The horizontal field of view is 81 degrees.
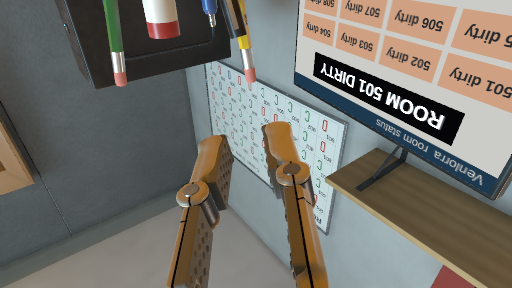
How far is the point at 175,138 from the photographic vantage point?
2430 mm

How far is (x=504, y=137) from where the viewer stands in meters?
0.417

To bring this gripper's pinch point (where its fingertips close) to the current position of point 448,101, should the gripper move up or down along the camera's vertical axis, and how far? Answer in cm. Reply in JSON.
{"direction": "up", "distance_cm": 7.5}

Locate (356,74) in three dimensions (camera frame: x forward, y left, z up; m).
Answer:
(0.622, -0.208, 0.144)

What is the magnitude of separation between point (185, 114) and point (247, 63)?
2.269 meters

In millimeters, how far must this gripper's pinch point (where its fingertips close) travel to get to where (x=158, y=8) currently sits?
95

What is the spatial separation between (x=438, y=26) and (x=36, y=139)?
6.952 feet

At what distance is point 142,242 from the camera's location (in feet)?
7.118

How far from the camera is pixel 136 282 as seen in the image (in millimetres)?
1915

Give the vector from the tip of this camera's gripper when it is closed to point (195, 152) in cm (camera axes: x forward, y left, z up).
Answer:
(249.1, 52.4, -6.6)

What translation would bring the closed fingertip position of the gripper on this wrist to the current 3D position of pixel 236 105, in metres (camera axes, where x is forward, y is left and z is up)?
(1.645, 0.111, 0.235)

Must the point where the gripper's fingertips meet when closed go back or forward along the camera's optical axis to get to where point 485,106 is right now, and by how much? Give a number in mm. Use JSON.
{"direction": "forward", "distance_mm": 298}

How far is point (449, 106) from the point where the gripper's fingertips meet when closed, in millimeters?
465

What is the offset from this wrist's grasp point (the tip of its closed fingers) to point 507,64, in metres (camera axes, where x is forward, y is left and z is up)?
(0.261, -0.331, 0.111)

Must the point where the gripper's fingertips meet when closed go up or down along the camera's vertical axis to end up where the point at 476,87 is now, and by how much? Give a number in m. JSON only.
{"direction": "up", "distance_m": 0.089}

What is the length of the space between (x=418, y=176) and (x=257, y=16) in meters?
0.937

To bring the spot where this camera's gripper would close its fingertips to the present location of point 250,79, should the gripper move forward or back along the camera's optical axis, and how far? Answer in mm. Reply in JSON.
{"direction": "forward", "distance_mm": 71}

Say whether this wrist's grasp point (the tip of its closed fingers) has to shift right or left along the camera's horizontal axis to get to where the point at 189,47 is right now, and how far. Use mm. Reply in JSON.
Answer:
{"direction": "left", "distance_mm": 188}

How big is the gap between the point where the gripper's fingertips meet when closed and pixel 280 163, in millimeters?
22

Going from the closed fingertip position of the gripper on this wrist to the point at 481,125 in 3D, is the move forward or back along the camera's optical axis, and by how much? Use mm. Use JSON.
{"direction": "forward", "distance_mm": 309}
